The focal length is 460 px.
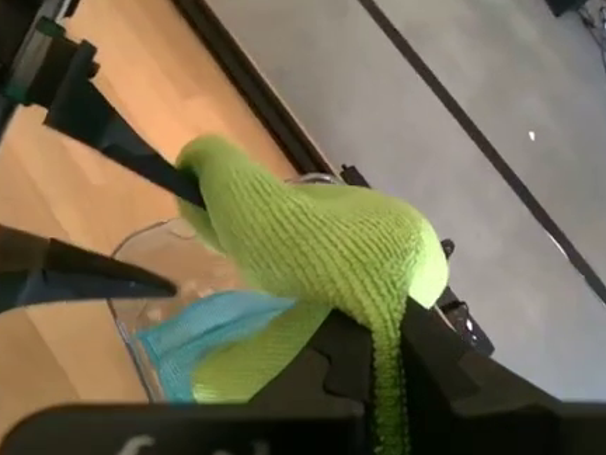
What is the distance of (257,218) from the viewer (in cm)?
10.9

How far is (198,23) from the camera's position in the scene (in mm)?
456

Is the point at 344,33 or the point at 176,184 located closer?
the point at 176,184

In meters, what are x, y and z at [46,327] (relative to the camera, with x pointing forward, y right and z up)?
(0.322, -0.173, -0.068)

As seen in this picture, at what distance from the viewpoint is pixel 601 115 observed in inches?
79.31

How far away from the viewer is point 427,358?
0.231 ft

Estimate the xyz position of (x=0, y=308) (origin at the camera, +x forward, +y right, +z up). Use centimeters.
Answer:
(16.3, -10.3, -2.8)

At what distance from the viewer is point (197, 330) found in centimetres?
32.7

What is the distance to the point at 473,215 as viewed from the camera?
1.54 m

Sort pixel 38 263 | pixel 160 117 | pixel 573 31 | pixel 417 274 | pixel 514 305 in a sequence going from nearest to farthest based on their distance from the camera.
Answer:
1. pixel 417 274
2. pixel 38 263
3. pixel 160 117
4. pixel 514 305
5. pixel 573 31

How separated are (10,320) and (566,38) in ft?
8.48

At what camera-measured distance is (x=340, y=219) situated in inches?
4.01

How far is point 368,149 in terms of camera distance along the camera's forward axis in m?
1.51

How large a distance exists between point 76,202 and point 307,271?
1.041 feet

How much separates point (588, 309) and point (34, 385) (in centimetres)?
171.8

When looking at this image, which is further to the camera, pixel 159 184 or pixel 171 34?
pixel 171 34

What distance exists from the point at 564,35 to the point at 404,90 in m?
1.13

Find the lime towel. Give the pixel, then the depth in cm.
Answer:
(309,243), 9.9 cm
